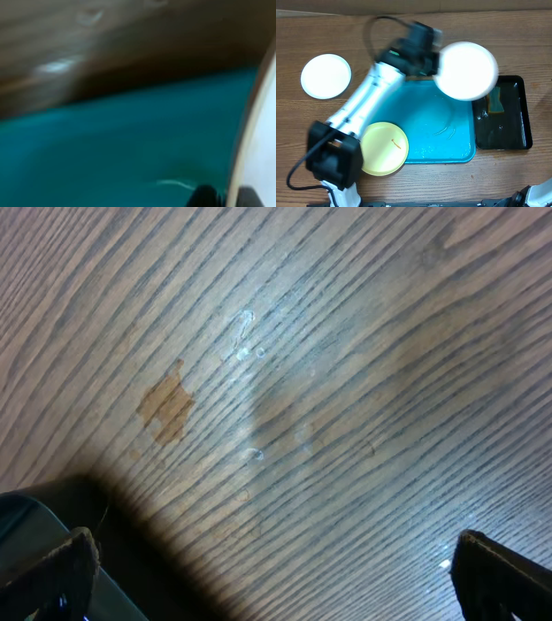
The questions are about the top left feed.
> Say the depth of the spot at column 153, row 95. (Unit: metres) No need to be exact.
0.26
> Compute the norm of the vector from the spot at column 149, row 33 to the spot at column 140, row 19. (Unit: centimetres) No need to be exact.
1
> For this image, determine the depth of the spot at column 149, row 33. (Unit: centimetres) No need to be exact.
26
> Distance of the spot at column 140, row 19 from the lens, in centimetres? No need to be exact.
26
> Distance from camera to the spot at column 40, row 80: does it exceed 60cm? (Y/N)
N.
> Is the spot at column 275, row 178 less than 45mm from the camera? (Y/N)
N.
